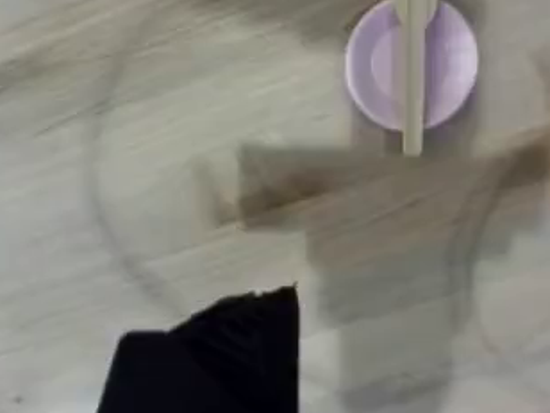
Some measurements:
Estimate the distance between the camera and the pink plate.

Approx. 15.7in

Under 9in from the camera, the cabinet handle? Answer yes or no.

Not in view

